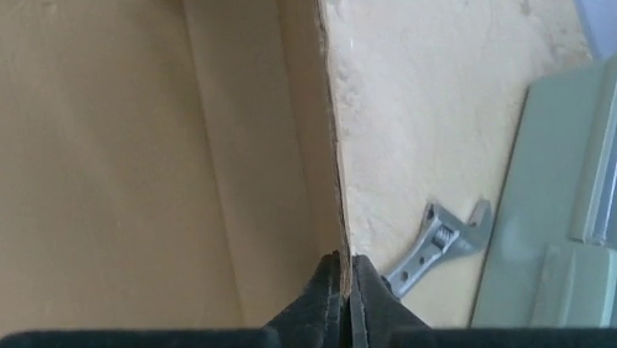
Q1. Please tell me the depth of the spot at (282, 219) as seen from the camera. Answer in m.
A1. About 0.337 meters from the camera.

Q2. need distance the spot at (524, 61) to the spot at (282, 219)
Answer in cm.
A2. They're about 30.8 centimeters apart.

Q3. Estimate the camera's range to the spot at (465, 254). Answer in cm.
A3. Estimated at 45.7 centimeters.

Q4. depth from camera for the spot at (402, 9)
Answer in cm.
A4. The spot at (402, 9) sits about 43.0 centimeters away.

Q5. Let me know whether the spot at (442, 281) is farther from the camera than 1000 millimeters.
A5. No

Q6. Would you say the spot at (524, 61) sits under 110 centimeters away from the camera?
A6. Yes

